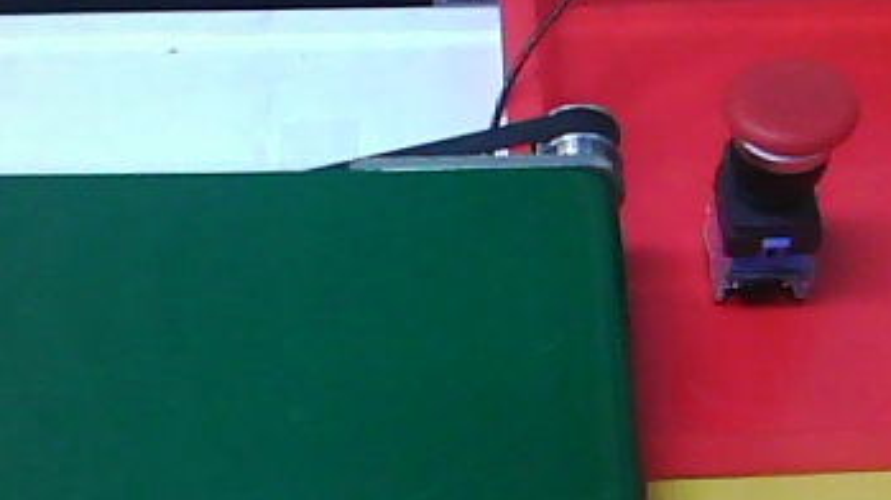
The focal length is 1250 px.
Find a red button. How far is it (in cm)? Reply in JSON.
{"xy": [790, 108], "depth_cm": 35.8}
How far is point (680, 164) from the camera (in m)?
0.453
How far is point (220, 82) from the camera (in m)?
0.499
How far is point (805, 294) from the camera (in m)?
0.411
